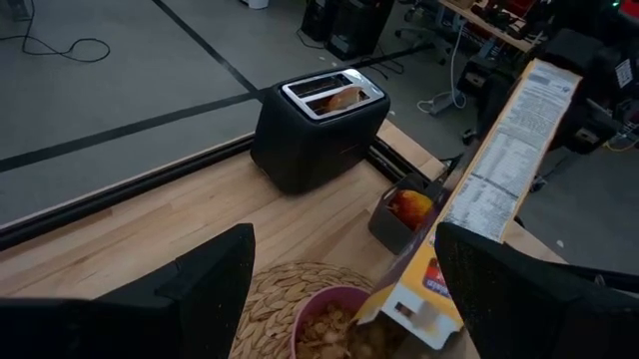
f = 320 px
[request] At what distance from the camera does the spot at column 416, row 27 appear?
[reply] Somewhere near 3.743 m.
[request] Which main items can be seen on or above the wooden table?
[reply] Toaster, cereal box, bowl of cereal, woven mat, container with fruit
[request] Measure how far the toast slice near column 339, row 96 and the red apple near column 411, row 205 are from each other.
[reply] I'd say 0.242 m.
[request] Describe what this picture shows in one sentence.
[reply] A gripper's dark fingers are around a cereal box tipped over a pink bowl of cereal on a woven mat, with a black toaster and a small dark container of fruit on the wooden table.
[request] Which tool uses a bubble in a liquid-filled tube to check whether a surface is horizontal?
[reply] A spirit level
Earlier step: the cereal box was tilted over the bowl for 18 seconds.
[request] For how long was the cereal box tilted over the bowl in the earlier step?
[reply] It was tilted over the bowl for 18 seconds.
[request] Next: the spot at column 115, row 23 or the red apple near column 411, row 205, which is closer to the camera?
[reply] The red apple near column 411, row 205, it seems.
